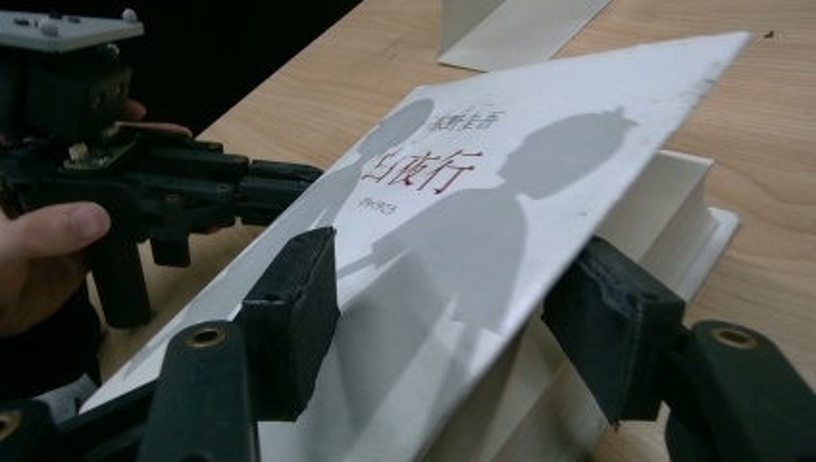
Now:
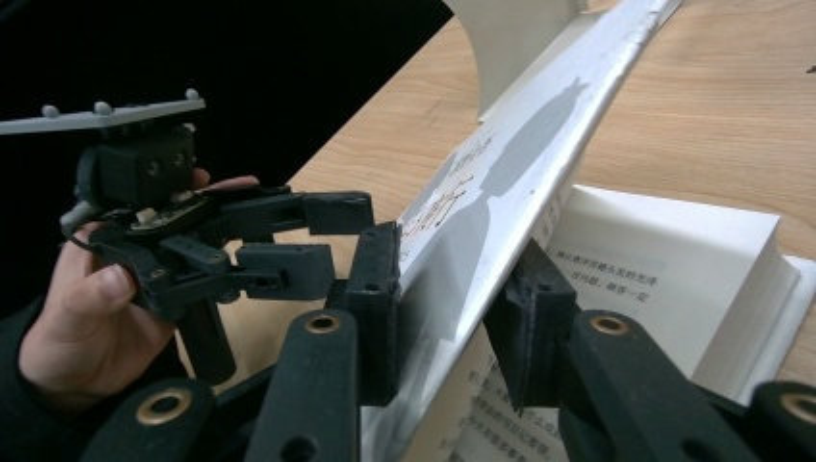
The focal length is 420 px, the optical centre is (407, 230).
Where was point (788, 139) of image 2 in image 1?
[740, 99]
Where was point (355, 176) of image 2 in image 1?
[300, 109]
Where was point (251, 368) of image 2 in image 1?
[170, 304]
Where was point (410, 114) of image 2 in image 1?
[366, 51]
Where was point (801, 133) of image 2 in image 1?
[752, 94]
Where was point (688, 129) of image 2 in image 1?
hidden
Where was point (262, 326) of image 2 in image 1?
hidden
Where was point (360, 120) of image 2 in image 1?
[312, 53]
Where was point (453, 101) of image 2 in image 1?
[413, 40]
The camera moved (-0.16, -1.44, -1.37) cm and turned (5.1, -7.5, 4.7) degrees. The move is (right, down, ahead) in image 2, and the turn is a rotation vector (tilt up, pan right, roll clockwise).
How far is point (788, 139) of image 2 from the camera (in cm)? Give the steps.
Same point in image 1: (740, 99)
Lens distortion: small
Without the rotation = (740, 99) rotated by (-5.1, 7.5, -4.7) degrees = (817, 94)
Disparity in y = 94 - 139 = -45 px
Pixels from centre = 94 - 230 = -136 px
Depth = (focal length * move down - pixels from centre * move ahead) / disparity = (420 * (-1.44) - (-136) * (-1.37)) / (-45) = (-604.8 - 186.32) / (-45) = -791.12 / (-45) = 17.6 cm
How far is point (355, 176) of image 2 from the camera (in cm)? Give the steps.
Same point in image 1: (300, 109)
Lens distortion: small
Without the rotation = (300, 109) rotated by (-5.1, 7.5, -4.7) degrees = (351, 158)
Disparity in y = 158 - 176 = -18 px
Pixels from centre = 158 - 230 = -72 px
Depth = (focal length * move down - pixels from centre * move ahead) / disparity = (420 * (-1.44) - (-72) * (-1.37)) / (-18) = (-604.8 - 98.64) / (-18) = -703.44 / (-18) = 39.1 cm
